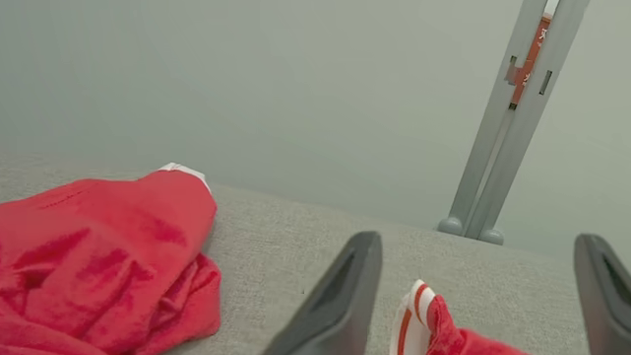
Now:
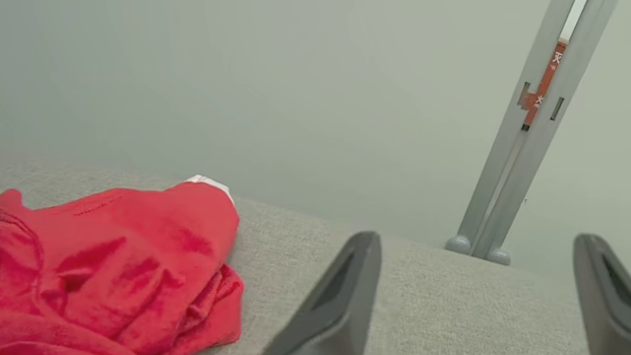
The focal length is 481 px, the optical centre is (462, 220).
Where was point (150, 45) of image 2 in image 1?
[119, 33]
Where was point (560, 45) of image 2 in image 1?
[544, 21]
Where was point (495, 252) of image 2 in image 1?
[488, 232]
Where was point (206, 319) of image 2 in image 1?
[181, 311]
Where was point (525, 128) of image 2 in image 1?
[512, 107]
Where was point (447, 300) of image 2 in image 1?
[438, 281]
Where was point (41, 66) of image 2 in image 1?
[8, 60]
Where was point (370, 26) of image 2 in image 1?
[348, 3]
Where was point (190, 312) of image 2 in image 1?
[162, 304]
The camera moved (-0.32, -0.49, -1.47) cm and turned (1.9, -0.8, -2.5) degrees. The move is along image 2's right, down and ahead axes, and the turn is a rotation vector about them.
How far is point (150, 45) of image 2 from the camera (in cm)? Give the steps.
Same point in image 1: (119, 33)
Lens distortion: too large to triangulate
Depth ≈ 61.8 cm
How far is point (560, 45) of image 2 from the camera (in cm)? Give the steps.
Same point in image 1: (544, 21)
Lens distortion: small
Corrected for the turn = (544, 21) rotated by (-1.9, 0.8, 2.5) degrees = (558, 43)
Disparity in x = 558 − 560 = -2 px, too small to triangulate
Depth ≈ 67.3 cm
